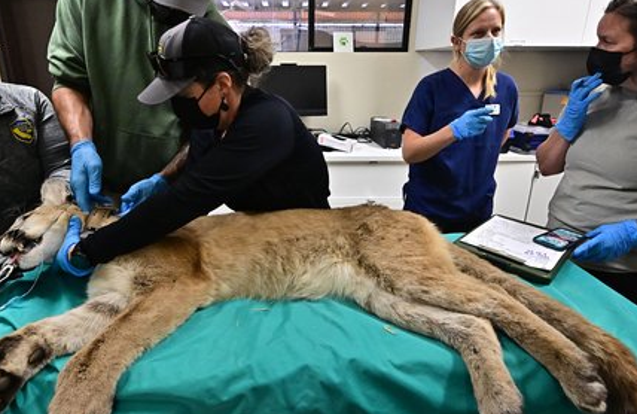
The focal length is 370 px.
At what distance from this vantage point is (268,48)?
4.62 ft

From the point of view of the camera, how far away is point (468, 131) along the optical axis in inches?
72.6

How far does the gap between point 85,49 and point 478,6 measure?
6.20ft

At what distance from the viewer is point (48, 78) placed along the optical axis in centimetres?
427

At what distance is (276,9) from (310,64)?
82cm

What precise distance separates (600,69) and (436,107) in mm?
698

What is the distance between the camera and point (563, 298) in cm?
133

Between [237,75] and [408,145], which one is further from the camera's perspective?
[408,145]

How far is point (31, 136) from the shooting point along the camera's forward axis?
1.49 m

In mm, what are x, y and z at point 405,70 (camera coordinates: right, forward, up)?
(1009, 4413, 1623)

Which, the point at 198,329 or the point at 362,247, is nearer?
the point at 198,329

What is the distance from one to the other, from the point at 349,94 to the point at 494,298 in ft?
11.9

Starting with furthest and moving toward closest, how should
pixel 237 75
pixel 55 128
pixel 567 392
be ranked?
pixel 55 128
pixel 237 75
pixel 567 392

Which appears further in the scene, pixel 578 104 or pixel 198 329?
pixel 578 104

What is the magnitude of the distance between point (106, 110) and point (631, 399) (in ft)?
6.82

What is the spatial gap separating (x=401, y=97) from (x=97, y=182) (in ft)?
12.4

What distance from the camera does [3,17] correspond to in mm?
3899

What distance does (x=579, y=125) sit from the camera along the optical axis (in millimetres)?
1732

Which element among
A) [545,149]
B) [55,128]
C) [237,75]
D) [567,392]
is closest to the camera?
[567,392]

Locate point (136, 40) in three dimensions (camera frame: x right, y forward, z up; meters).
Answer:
(-0.80, 1.55, 0.73)

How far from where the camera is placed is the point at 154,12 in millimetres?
1474

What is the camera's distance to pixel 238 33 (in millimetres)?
1377

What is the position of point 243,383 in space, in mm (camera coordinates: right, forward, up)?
(-194, 942, -442)
